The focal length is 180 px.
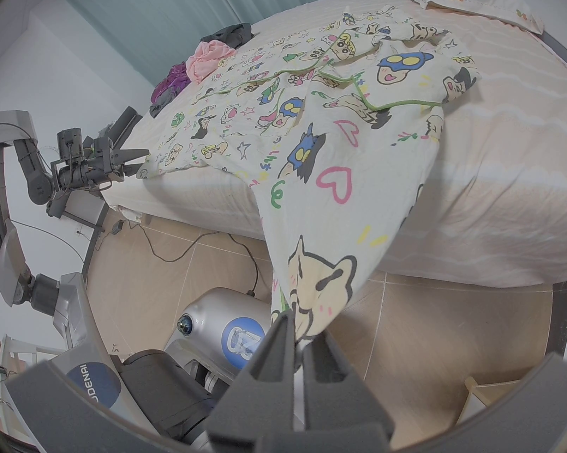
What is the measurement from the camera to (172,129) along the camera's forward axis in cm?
36.8

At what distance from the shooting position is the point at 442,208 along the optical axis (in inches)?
5.14

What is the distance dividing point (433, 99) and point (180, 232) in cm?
108.9

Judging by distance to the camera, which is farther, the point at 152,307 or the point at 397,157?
the point at 152,307

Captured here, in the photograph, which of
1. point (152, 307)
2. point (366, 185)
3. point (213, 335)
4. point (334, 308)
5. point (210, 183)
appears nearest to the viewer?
point (334, 308)

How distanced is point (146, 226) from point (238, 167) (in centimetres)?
138.7

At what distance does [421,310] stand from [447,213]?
1.328ft

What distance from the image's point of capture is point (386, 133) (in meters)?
0.100

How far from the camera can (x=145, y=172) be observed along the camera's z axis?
13.98 inches

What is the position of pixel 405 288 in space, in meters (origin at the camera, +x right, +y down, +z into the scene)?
(0.331, 0.172, 0.425)

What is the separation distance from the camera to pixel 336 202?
0.282 ft

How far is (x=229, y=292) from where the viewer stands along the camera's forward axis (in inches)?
15.41

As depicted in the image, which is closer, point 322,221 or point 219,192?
point 322,221

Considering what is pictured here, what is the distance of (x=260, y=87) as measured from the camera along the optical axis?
9.88 inches

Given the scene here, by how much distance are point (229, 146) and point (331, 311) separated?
212 millimetres

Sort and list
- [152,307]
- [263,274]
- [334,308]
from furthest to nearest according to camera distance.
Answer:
1. [152,307]
2. [263,274]
3. [334,308]

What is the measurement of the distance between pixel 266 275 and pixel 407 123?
600 mm

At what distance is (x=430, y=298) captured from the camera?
1.258ft

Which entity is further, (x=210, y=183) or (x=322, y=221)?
(x=210, y=183)

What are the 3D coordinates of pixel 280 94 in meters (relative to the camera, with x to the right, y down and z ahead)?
(-0.006, -0.181, 0.216)

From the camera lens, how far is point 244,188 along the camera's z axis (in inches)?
8.90

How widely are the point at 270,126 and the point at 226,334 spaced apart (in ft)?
1.185

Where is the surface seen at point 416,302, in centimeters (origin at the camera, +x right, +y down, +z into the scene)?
(35.2, 20.9, 39.7)
